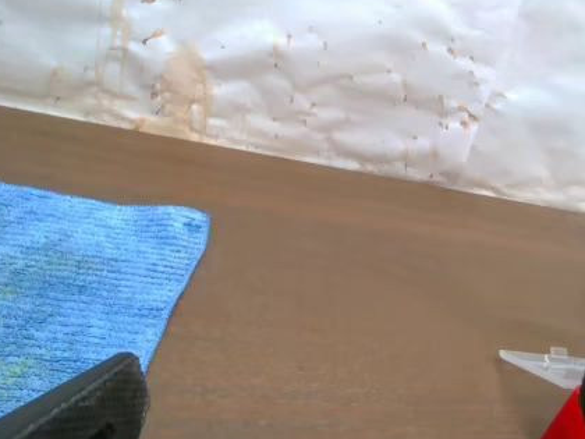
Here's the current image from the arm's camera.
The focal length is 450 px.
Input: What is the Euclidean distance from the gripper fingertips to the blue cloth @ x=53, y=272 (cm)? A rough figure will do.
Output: 32 centimeters
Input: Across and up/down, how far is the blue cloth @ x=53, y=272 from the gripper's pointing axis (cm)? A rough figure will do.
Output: 23 centimeters left; 11 centimeters down
